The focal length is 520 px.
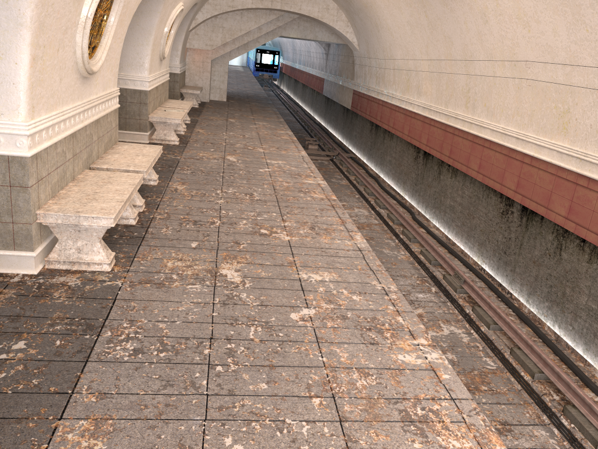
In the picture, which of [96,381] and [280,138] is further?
[280,138]

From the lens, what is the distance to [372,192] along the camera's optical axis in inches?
474

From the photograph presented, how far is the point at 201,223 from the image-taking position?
5853mm

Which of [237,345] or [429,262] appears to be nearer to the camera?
[237,345]

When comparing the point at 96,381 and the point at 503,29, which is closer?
the point at 96,381

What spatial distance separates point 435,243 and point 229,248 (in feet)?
16.8

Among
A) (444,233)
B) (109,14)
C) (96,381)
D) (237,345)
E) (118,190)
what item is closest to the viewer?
(96,381)

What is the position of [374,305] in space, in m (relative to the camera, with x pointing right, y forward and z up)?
(0.64, 4.38, -0.68)

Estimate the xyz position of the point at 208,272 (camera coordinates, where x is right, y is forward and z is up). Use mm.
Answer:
(-807, 4633, -431)

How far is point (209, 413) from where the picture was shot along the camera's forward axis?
2.88 metres

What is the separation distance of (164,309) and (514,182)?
551cm

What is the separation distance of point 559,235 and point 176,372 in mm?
5262

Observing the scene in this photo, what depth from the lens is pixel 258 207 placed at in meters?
6.69

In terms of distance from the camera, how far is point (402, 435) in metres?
2.88

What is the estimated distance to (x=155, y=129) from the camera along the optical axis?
1089 centimetres

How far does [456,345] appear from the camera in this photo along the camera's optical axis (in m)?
6.18

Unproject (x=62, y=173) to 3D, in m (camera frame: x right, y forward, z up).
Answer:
(-2.19, 4.79, 0.47)

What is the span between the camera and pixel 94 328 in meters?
3.57

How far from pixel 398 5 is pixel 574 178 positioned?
6273mm

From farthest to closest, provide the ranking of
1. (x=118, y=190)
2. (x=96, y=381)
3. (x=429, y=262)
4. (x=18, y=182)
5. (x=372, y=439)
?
(x=429, y=262) → (x=118, y=190) → (x=18, y=182) → (x=96, y=381) → (x=372, y=439)

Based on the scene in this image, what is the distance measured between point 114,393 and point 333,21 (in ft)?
48.6

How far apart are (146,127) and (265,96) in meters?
13.1

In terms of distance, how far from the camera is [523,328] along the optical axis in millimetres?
6513
